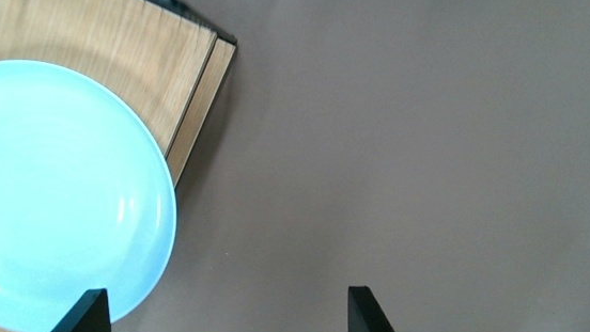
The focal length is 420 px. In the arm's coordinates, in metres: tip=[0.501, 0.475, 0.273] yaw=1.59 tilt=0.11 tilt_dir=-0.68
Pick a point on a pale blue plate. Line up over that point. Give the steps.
Pale blue plate: at (41, 196)
Spot straight below the gripper: (262, 149)
Error right in the image ~ -0.140 m
Error up in the image ~ 0.004 m
Image right, in the arm's axes = (cos(yaw), sin(yaw)) = (cos(1.59), sin(1.59)) = (-0.019, 1.000)
Image up, in the arm's axes = (-sin(yaw), cos(yaw)) = (-1.000, -0.019)
Move = error right * image right + error up * image up = -0.140 * (-0.019, 1.000) + 0.004 * (-1.000, -0.019) = (-0.001, -0.140) m
Goal = tip + move = (0.501, 0.475) + (-0.001, -0.140) = (0.500, 0.335) m
Length of the move = sqrt((-0.001)**2 + (-0.140)**2) = 0.140 m
Lined up before moving (within 0.02 m)? 0.140 >= 0.02, so no
